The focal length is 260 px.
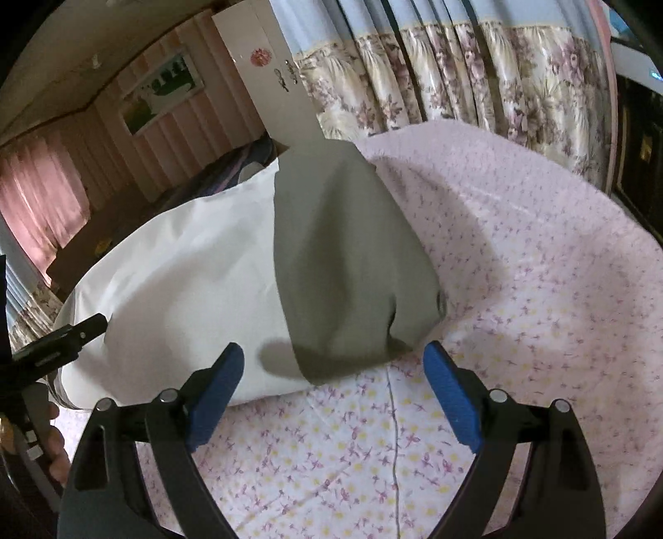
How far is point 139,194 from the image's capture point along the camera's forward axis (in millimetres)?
2801

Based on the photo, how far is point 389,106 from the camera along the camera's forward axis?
1.461 ft

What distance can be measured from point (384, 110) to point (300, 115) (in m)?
2.166

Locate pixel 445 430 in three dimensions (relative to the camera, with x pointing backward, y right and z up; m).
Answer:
(-0.102, 0.057, -0.080)

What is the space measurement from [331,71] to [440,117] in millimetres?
263

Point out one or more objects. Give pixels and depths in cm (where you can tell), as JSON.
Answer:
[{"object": "grey sleeve", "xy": [344, 270]}, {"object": "floral sheet", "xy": [518, 290], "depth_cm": 13.2}]

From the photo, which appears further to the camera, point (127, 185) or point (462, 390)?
point (127, 185)

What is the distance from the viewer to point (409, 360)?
0.139m

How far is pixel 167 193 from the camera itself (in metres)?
2.731

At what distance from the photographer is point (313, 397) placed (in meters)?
0.142

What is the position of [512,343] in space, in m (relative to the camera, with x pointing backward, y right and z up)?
(-0.113, 0.102, -0.040)

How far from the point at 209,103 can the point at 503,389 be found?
3.489 metres

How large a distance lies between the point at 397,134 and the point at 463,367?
1.505 ft

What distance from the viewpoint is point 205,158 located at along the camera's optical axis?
2.822m

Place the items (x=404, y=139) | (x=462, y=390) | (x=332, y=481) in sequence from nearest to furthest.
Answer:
(x=462, y=390)
(x=332, y=481)
(x=404, y=139)

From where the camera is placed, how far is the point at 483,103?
1.350 feet

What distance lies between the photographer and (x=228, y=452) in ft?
0.418

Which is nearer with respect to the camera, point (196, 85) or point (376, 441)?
point (376, 441)
